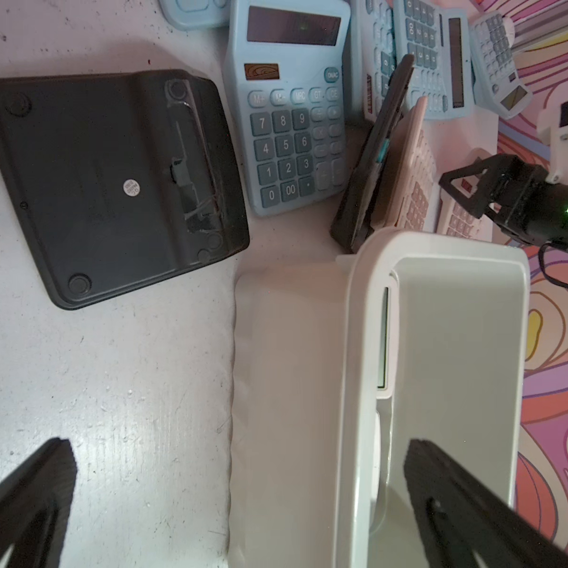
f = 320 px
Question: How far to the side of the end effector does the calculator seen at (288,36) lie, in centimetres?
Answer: right by 2.4 centimetres

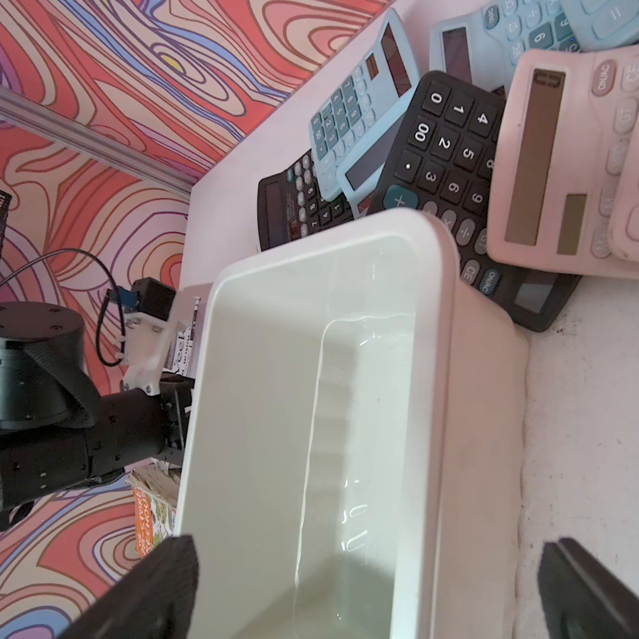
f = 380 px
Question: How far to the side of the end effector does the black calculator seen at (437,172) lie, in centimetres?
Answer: right by 4.0 centimetres

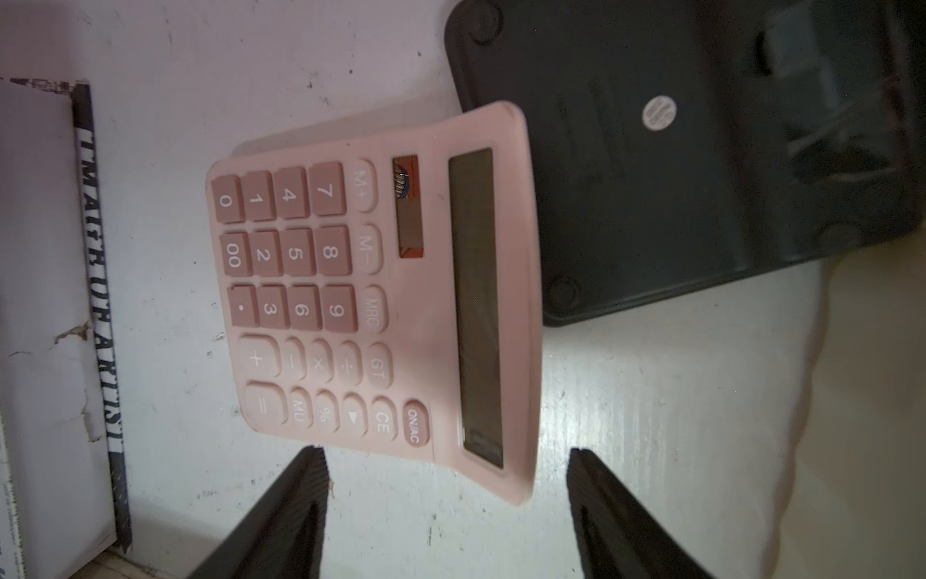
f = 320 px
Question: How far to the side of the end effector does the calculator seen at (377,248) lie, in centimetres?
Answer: left by 3.0 centimetres

